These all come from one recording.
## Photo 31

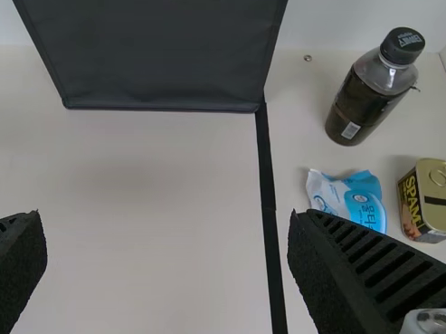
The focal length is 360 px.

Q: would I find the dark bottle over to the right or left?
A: right
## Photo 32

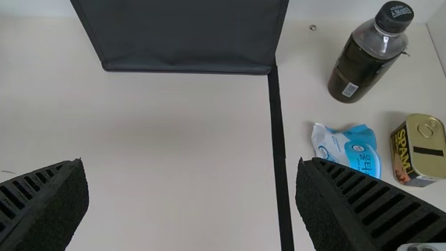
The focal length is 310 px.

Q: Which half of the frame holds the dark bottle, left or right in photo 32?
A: right
